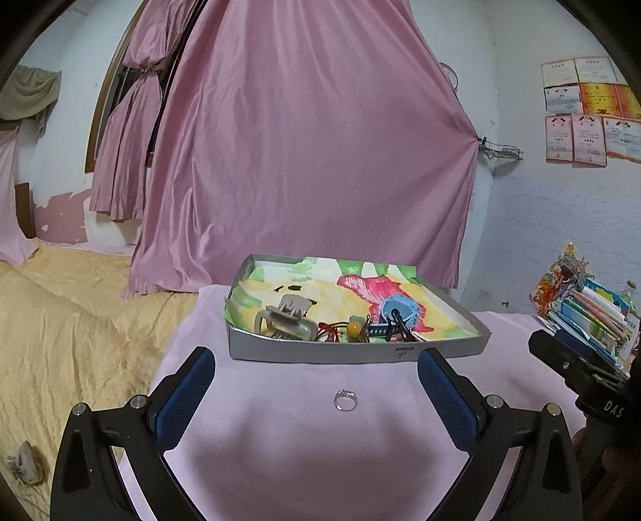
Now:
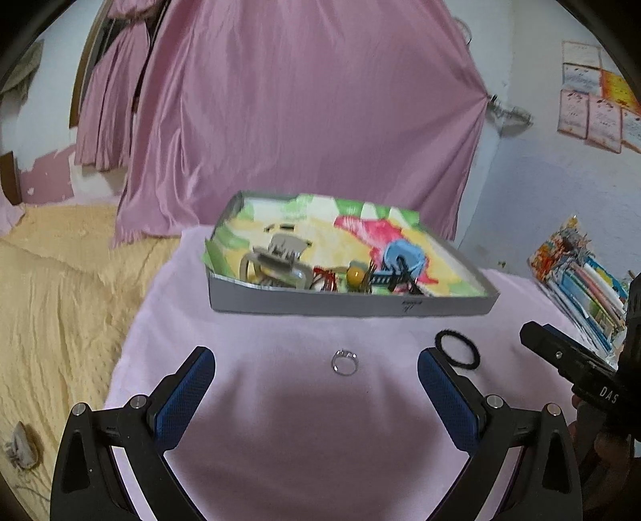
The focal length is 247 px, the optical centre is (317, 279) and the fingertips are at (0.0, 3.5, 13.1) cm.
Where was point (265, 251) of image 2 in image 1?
[275, 310]
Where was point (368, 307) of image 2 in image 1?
[367, 354]
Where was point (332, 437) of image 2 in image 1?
[335, 459]
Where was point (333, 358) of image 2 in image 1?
[335, 398]
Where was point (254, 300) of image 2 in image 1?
[267, 350]
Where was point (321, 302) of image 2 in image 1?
[324, 350]
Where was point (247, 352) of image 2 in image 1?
[261, 392]
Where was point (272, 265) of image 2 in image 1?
[282, 321]
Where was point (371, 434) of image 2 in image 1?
[371, 458]
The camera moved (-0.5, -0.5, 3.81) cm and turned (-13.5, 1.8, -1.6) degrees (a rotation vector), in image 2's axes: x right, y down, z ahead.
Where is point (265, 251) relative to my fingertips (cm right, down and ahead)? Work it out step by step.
In image 1: (275, 310)
Lens distortion: small
Without the rotation = (275, 310) rotated by (13.5, -1.8, 1.6) degrees = (267, 250)
Parallax in x = 267 − 265 = 2 px, too small to triangulate
Depth by eye ≈ 19.7 cm
Right of the camera = (x − centre x) × depth / focal length = (265 − 317) × 19.7 / 247 = -4.1 cm
Down from the camera = (y − centre y) × depth / focal length = (251 − 279) × 19.7 / 247 = -2.2 cm
From the fingertips = (right, down, depth) − fingertips = (-4.1, -2.2, 19.7) − (0.0, 3.5, 13.1) = (-4.1, -5.7, 6.6) cm
Would closing now pinch that exact spot? no
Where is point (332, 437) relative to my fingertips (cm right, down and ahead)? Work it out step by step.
In image 1: (335, 459)
Lens distortion: too large to triangulate
Depth by eye ≈ 13.0 cm
Right of the camera ≈ 1.0 cm
Down from the camera ≈ 9.7 cm
From the fingertips = (right, down, depth) − fingertips = (1.0, 9.7, 13.0) − (0.0, 3.5, 13.1) = (1.0, 6.2, -0.1) cm
Would closing now pinch that exact spot? no
